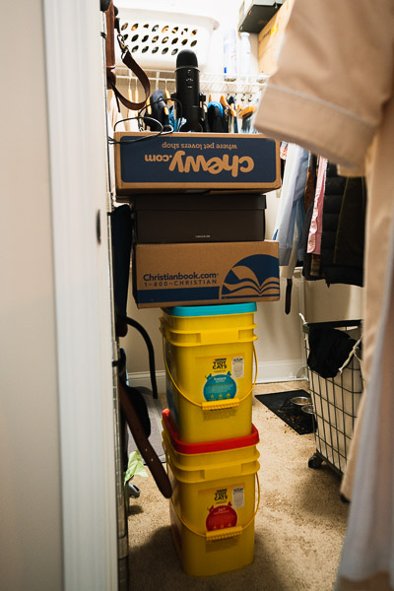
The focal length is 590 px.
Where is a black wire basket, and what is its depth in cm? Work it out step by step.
Position in the image: (336, 401)
Endpoints: (332, 468), (340, 322)
Size in pixels = √((340 - 332)² + (468 - 322)²) = 146 px
Actual size ≈ 47.2 cm
Depth = focal length · actual size / size in pixels = 590 · 47.2 / 146 = 190.7 cm
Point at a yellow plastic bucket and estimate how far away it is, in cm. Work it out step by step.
Position in the image: (212, 499)
Endpoints: (166, 409), (218, 572)
Size in pixels = √((218 - 166)² + (572 - 409)²) = 171 px
Actual size ≈ 44.7 cm
Depth = focal length · actual size / size in pixels = 590 · 44.7 / 171 = 154.2 cm
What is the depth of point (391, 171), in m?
0.904
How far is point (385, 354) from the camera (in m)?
0.899
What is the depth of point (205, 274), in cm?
157.6
